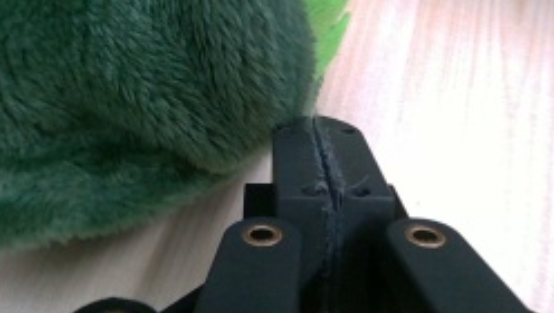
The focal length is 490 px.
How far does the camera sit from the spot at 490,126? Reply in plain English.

Looks like 0.162m.

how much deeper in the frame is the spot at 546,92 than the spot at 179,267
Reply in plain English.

It's 0.043m farther away.

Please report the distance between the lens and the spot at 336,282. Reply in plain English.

Looks like 0.080m.

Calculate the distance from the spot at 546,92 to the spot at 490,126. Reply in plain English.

About 0.029m.

